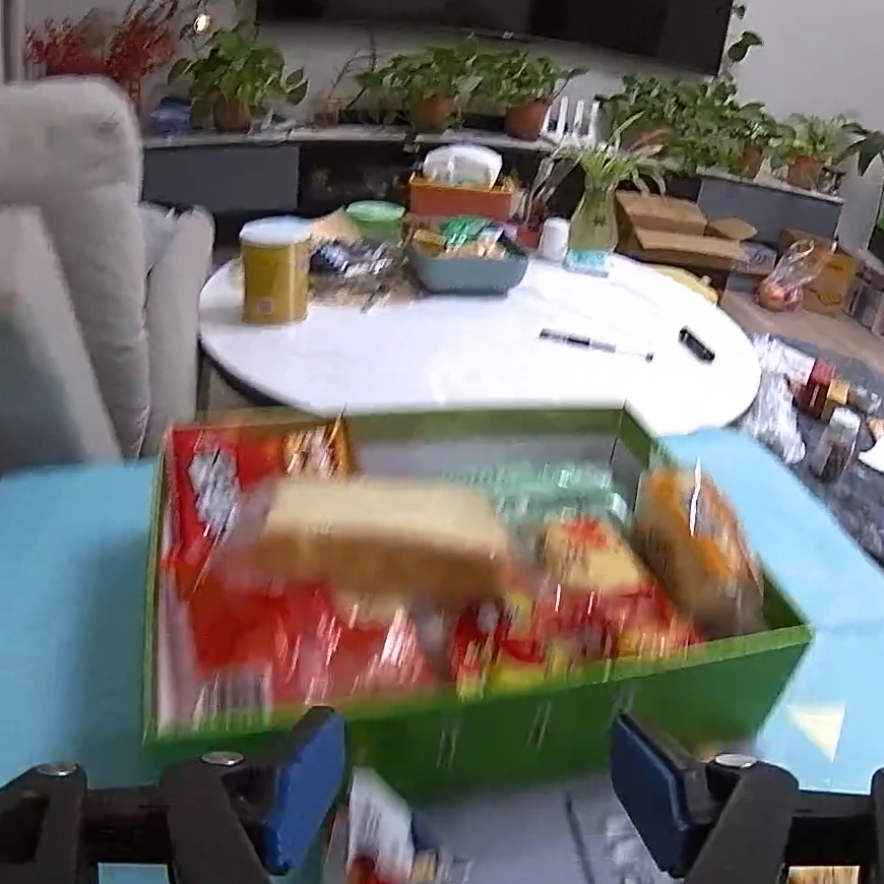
A puck slides from the green box near <575, 698> horizontally toward the right border of the image. Will it go over the image's central vertical line? no
Suppose a toy car drives from the green box near <575, 698> straight to the photo's right side. Does it have to cross the middle of the photo? no
Should a planner that only sees the right half of the picture be able to grasp the orange pack near <697, 551>? yes
To shift the view from the tan bread-like pack near <382, 541> toward the orange pack near <697, 551>, should the camera pan left or right? right
